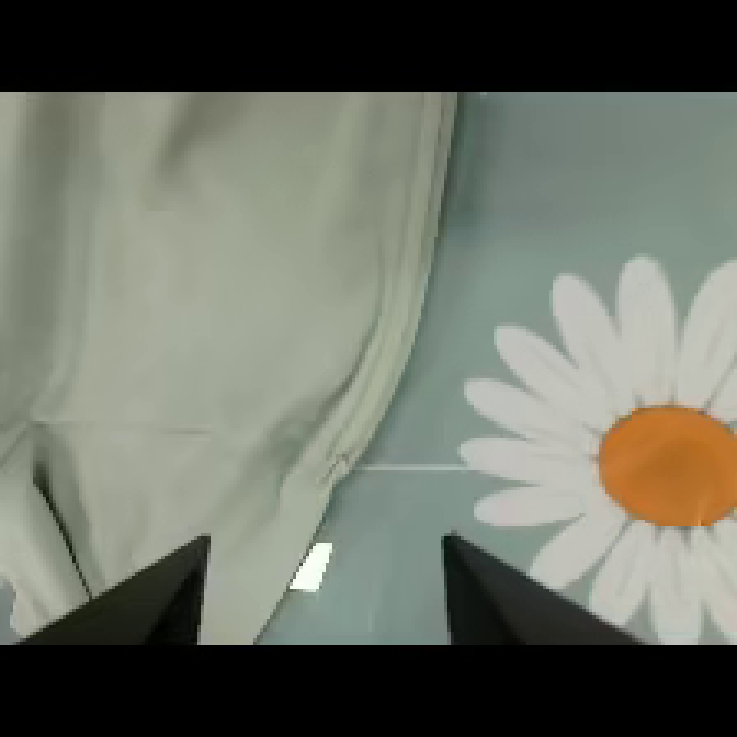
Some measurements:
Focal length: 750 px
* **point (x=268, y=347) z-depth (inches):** 10
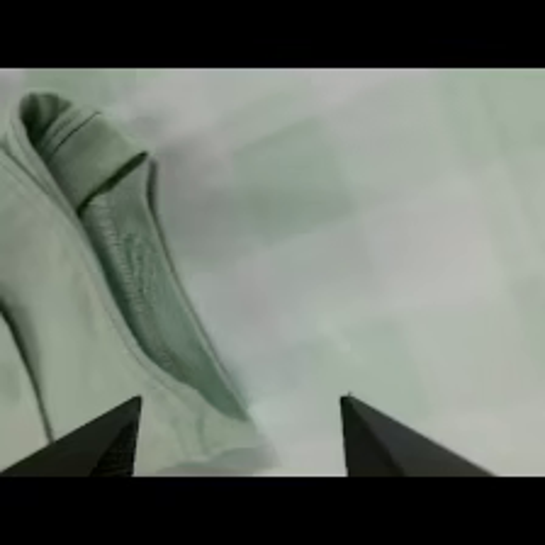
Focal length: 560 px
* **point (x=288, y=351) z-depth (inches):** 9
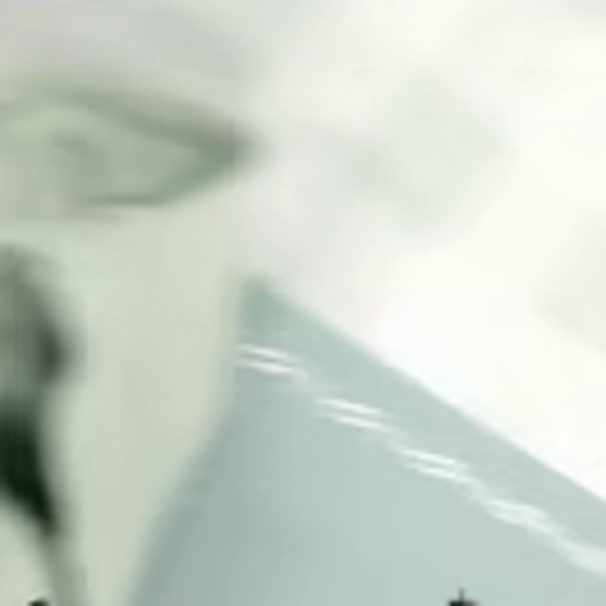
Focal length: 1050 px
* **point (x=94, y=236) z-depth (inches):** 13
